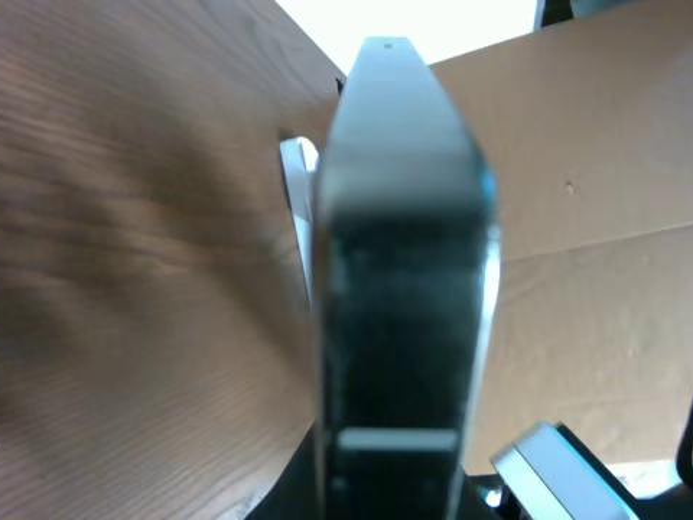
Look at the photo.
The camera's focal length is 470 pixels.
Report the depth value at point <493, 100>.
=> 87.9 centimetres
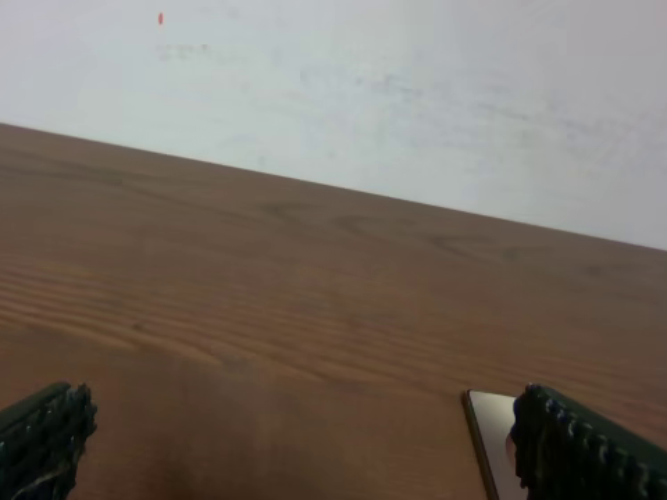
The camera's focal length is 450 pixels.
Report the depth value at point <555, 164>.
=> 61.7 centimetres
